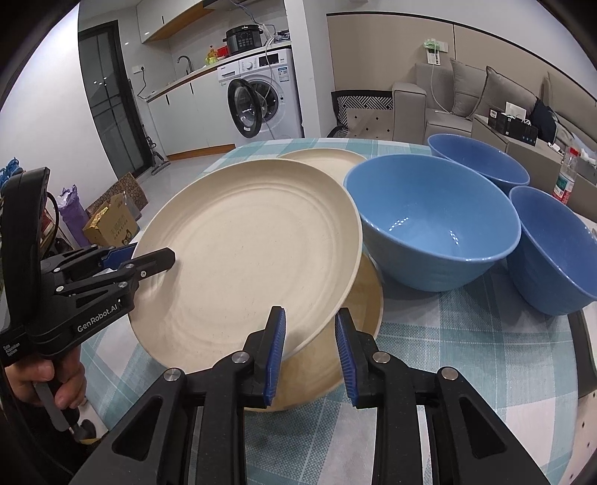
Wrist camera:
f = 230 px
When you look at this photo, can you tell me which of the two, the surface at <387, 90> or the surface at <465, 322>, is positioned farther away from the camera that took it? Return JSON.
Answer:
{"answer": "surface at <387, 90>"}
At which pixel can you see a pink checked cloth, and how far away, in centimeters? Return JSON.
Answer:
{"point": null, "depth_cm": null}
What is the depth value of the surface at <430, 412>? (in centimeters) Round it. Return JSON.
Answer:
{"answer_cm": 6}
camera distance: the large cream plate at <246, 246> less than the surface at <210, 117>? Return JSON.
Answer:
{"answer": true}
